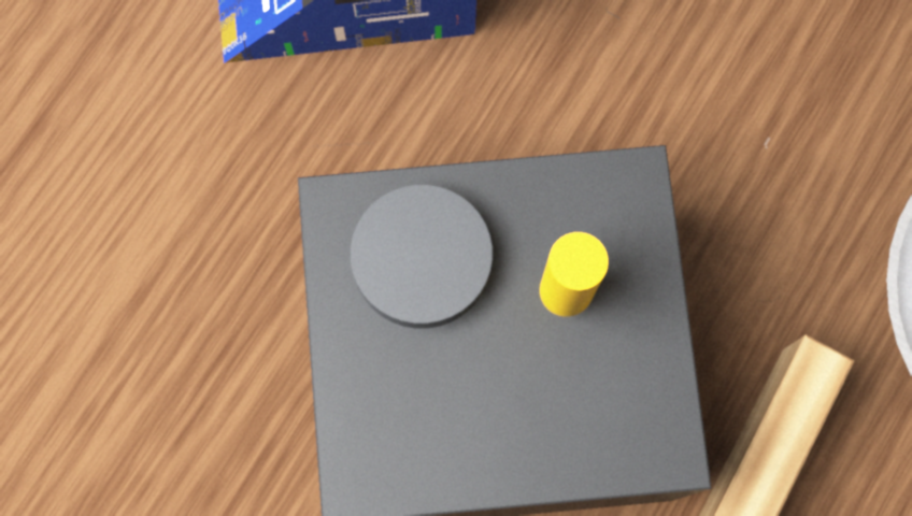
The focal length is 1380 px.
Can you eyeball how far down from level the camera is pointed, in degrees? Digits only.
77
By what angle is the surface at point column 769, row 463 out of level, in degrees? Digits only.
0
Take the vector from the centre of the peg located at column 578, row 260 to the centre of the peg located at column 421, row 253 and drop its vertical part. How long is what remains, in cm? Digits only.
4.1
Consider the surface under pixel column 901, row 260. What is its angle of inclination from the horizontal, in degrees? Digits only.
58
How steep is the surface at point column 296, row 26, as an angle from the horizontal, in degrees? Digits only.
90
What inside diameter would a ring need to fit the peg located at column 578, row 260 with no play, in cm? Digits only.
1.4
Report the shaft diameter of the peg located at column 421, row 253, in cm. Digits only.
3.8
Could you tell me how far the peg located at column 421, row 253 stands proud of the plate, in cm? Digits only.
0.9
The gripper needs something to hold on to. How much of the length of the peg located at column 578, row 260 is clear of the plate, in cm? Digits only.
3.7
